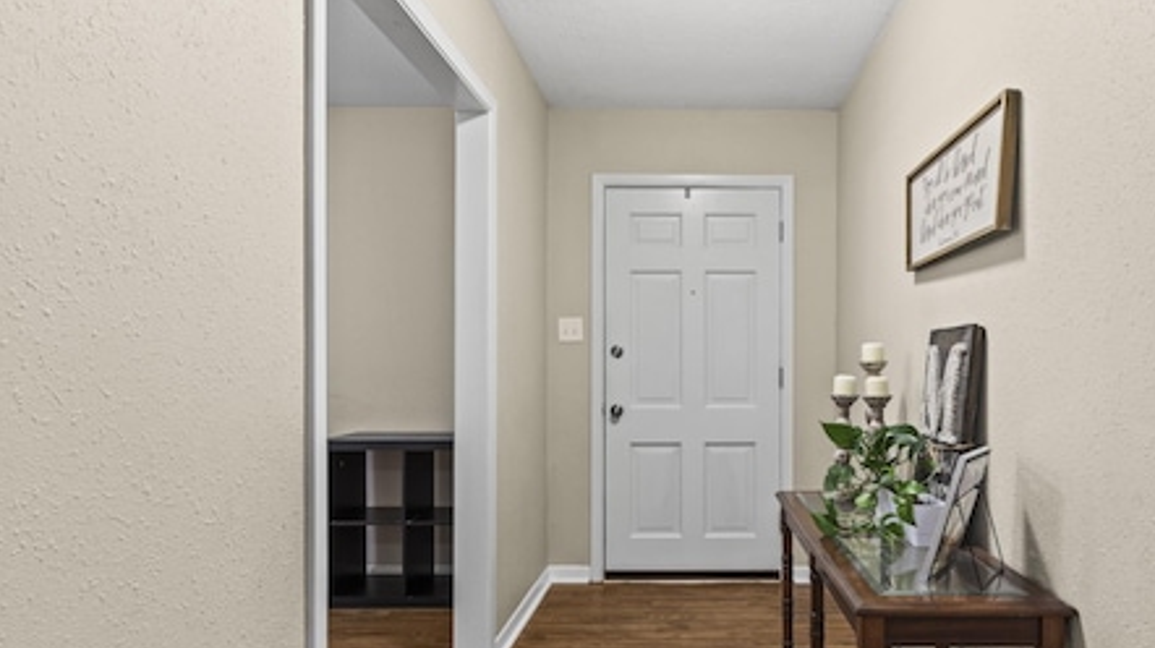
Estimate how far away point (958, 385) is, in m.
2.270
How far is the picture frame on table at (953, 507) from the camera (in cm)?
183.4
